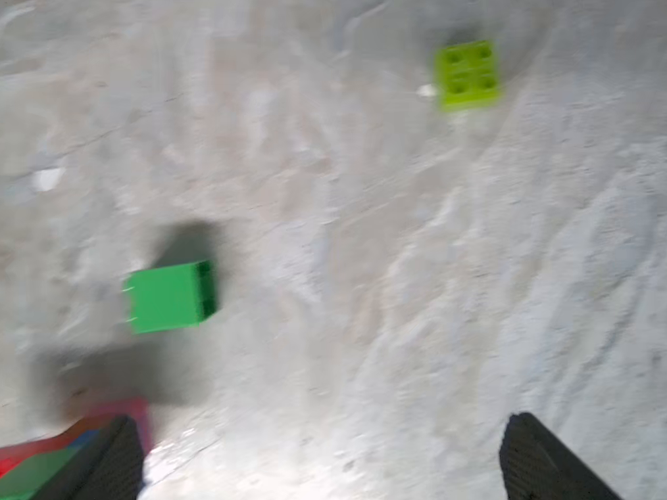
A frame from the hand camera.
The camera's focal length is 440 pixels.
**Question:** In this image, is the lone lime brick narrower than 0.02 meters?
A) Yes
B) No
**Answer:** B)

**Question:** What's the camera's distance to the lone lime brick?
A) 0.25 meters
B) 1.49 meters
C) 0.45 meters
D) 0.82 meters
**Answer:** A)

